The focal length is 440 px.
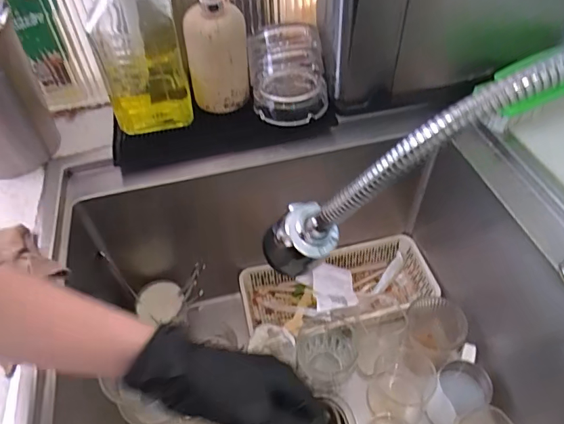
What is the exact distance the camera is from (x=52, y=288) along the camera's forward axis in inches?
12.22

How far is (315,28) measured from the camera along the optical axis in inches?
23.04

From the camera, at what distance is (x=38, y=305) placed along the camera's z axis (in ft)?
0.985

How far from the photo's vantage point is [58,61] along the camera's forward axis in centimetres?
60.4

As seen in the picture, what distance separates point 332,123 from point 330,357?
13.65 inches

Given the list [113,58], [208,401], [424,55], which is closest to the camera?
[208,401]

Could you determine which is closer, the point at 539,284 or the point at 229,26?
the point at 229,26

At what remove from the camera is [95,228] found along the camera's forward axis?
57.9cm

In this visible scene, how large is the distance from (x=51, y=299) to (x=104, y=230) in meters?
0.313

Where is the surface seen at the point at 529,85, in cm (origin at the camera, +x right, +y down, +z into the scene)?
(12.9, -6.6, 23.3)

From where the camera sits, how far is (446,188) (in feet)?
2.457

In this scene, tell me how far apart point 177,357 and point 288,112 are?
36.4cm

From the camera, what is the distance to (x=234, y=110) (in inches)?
24.36

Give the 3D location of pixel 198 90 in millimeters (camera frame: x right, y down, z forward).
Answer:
(-117, -169, 608)

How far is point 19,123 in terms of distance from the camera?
1.711ft

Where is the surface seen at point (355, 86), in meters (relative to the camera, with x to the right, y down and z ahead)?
(0.096, -0.165, 0.580)

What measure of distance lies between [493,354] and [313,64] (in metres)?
0.467

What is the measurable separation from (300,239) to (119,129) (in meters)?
0.338

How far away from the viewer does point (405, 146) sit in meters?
0.259

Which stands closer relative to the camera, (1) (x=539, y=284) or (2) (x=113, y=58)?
(2) (x=113, y=58)

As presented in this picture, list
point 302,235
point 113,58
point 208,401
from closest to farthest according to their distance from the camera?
point 208,401 < point 302,235 < point 113,58

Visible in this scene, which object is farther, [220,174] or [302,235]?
[220,174]

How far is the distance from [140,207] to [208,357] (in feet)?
1.061
